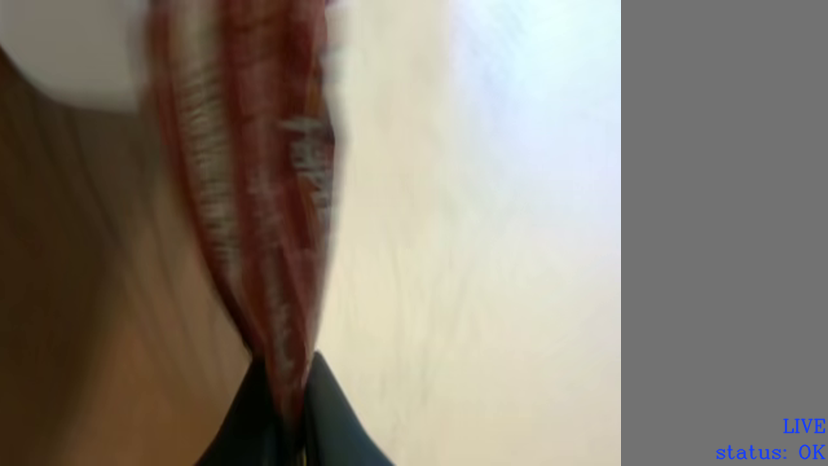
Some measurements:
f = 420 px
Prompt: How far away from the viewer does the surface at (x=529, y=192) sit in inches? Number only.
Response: 9.6

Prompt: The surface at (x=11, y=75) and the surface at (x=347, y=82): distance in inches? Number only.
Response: 6.9

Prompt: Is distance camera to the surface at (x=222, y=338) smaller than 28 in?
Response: yes

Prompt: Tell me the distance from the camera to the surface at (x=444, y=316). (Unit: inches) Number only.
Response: 14.0

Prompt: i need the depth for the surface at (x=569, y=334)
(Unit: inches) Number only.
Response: 11.9

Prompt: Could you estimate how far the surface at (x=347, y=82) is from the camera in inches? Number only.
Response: 10.1

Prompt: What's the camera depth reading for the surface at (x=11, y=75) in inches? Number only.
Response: 5.9

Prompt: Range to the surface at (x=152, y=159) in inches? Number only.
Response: 8.9

